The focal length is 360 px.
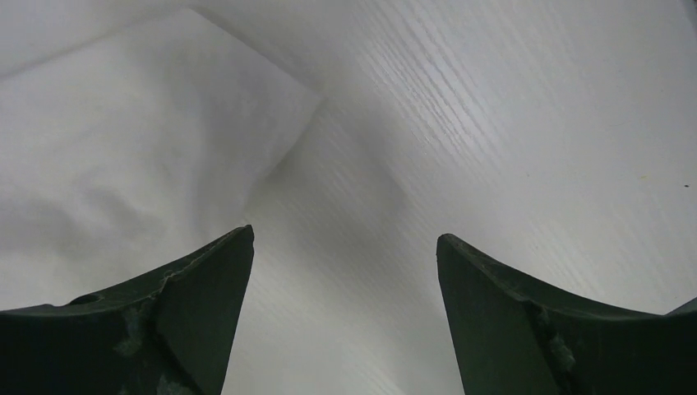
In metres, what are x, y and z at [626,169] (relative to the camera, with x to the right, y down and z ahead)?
(0.140, -0.015, 0.179)

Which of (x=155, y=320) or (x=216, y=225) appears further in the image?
(x=216, y=225)

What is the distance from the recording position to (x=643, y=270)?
200 millimetres

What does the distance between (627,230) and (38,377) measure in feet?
0.79

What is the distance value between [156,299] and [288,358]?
155 mm

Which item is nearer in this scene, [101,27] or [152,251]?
[101,27]

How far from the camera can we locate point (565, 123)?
16.9cm

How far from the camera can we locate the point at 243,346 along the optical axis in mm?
207

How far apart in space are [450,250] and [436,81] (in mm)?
79

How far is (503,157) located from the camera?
174mm

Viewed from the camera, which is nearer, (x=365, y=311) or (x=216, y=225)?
(x=216, y=225)

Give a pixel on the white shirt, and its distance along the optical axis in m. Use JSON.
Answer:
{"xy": [123, 148], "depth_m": 0.165}

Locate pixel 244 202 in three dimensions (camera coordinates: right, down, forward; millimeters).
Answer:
(-53, 2, 177)

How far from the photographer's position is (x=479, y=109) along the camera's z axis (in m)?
0.17

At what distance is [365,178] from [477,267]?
84mm

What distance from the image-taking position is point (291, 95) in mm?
160

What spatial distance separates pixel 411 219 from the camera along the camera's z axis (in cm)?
18.3

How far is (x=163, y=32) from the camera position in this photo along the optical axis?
0.489 ft
